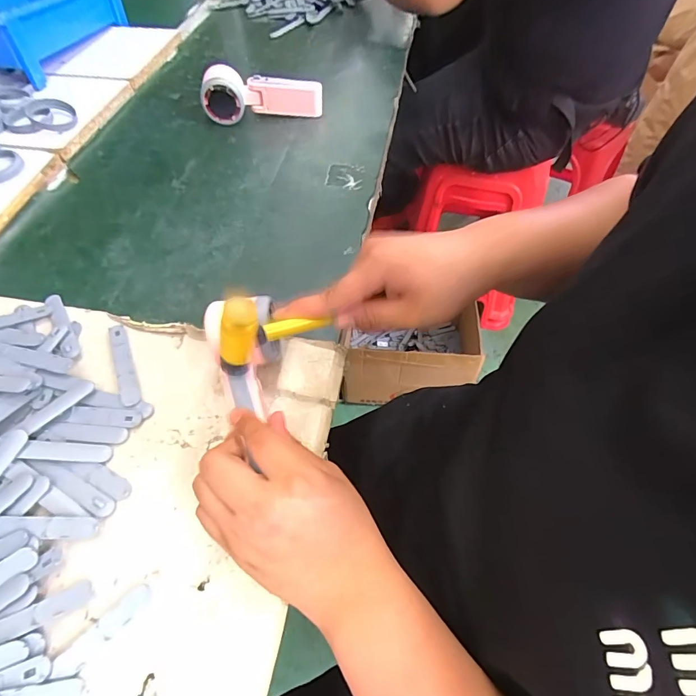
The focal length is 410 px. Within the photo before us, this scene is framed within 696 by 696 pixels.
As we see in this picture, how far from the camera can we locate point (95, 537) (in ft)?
0.94

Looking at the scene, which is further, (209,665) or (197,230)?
(197,230)

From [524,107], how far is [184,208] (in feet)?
2.25

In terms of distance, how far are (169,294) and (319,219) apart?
0.19 meters

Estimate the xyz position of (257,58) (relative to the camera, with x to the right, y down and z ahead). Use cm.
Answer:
(-15.8, -50.1, 74.5)

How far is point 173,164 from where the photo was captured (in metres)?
0.55

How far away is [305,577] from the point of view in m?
0.23

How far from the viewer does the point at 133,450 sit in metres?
0.32

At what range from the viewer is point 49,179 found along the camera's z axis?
20.66 inches

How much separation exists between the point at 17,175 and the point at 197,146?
217 mm

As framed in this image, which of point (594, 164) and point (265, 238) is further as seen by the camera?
point (594, 164)

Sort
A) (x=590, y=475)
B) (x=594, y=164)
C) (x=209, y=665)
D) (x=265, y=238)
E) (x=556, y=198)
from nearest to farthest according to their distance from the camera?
(x=590, y=475) < (x=209, y=665) < (x=265, y=238) < (x=594, y=164) < (x=556, y=198)

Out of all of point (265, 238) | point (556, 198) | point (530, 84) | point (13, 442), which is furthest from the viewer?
point (556, 198)

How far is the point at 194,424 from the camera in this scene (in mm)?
338

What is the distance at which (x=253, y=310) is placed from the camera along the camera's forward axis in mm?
277

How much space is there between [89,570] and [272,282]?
0.30 metres

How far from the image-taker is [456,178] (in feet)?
3.33

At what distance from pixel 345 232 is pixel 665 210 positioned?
309 mm

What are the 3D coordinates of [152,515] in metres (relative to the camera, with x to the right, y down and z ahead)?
(-0.145, 0.126, 0.294)

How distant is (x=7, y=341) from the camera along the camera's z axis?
0.38 metres

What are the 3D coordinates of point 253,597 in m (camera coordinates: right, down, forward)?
(-0.065, 0.171, 0.267)

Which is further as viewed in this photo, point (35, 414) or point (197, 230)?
point (197, 230)

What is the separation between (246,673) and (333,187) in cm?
49.9
